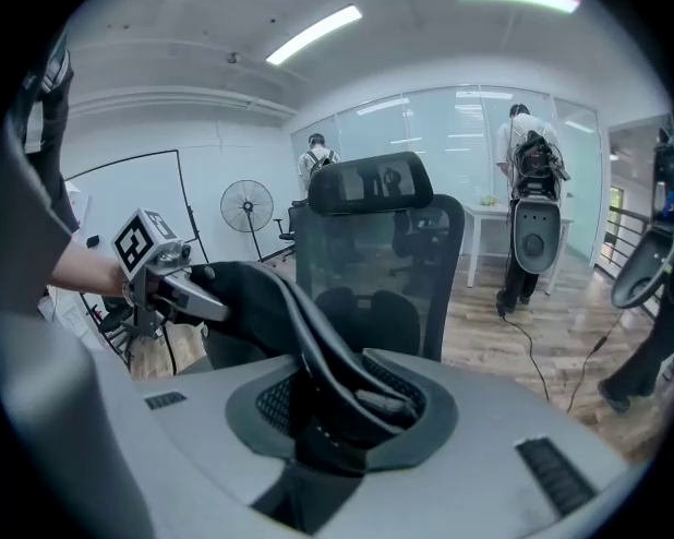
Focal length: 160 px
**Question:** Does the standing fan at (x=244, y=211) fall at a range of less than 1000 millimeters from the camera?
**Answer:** No.

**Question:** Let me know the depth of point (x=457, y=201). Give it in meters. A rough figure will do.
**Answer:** 0.37 meters.

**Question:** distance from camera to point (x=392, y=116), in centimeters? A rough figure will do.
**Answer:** 180 centimeters.

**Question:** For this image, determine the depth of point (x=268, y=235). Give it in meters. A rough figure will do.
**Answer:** 2.98 meters.

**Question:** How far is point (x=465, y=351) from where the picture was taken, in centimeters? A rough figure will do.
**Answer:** 78 centimeters.

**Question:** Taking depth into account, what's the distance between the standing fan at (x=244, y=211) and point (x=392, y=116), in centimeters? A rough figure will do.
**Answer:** 269 centimeters.

